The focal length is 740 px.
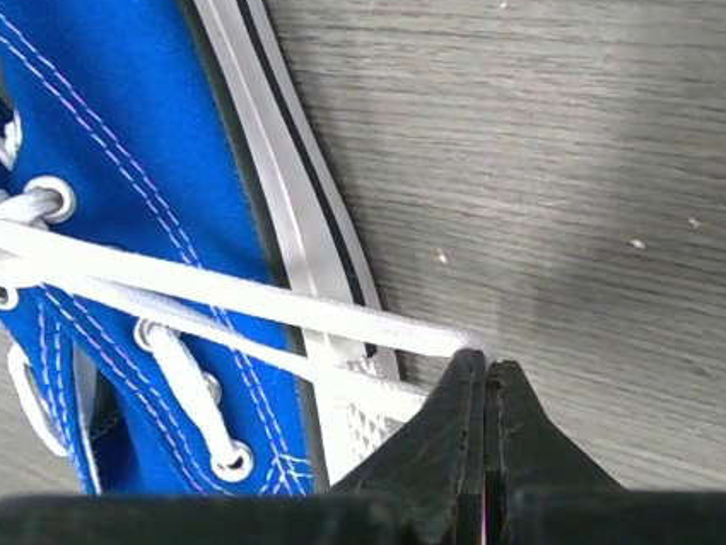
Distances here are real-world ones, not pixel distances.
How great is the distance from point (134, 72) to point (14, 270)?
0.046m

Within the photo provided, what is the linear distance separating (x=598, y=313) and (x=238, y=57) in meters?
0.088

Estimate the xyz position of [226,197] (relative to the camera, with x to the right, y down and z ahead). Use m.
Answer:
(-0.026, -0.015, 0.155)

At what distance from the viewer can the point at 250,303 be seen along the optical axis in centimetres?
15.2

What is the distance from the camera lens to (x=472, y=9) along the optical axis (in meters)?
0.139

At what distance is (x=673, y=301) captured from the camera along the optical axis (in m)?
0.135

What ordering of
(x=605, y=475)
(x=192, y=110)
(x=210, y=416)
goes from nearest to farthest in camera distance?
(x=605, y=475)
(x=192, y=110)
(x=210, y=416)

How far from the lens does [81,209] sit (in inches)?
6.52

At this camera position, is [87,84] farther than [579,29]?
Yes

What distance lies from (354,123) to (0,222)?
2.83 inches

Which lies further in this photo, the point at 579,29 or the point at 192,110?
the point at 192,110

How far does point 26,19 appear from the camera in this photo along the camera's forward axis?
0.159 m

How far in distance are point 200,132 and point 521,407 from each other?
84 millimetres

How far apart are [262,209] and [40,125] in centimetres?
4.8

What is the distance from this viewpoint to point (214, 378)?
0.173m

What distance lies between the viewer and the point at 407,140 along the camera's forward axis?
159 mm

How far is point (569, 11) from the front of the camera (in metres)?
0.128

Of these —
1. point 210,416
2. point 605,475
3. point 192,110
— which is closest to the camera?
point 605,475

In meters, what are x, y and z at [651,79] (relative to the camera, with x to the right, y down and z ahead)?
(0.050, -0.034, 0.123)

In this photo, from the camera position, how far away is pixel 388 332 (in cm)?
15.1

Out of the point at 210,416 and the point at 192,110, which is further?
the point at 210,416

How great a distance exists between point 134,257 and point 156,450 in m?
0.054

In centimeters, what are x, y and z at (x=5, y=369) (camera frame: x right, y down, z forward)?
(-13.5, 3.8, 31.2)
